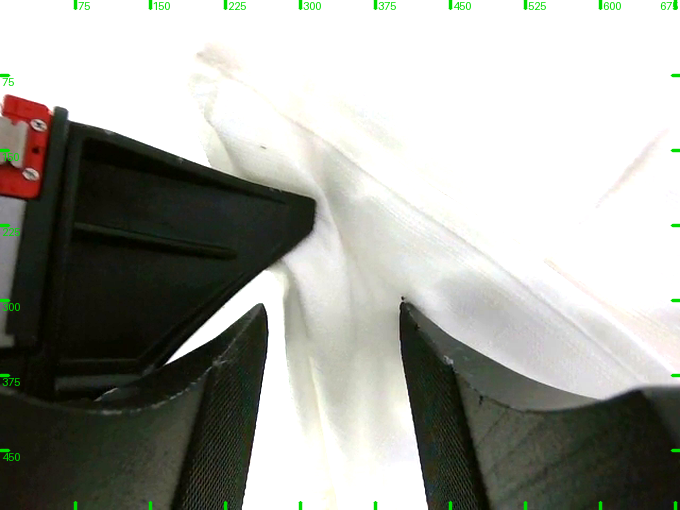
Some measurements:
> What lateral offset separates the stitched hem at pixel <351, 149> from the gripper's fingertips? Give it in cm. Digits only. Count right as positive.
0.7
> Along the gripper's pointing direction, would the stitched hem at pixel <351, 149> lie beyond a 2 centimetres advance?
yes
